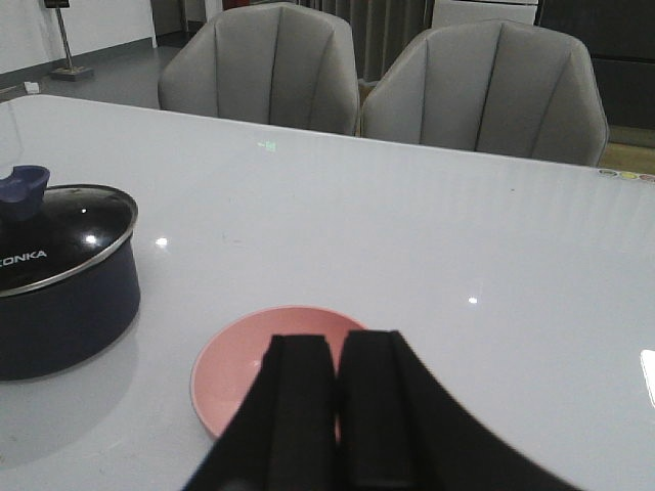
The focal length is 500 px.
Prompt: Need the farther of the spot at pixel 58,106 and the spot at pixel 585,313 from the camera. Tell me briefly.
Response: It's the spot at pixel 58,106.

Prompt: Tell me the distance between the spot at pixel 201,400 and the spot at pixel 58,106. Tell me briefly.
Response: Looks like 0.904 m.

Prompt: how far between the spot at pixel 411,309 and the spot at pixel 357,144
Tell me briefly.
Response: My estimate is 0.454 m.

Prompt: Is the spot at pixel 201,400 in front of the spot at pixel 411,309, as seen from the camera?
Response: Yes.

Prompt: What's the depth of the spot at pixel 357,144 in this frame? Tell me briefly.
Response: 0.889 m or so.

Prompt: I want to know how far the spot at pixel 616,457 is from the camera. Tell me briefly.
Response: 0.362 m.

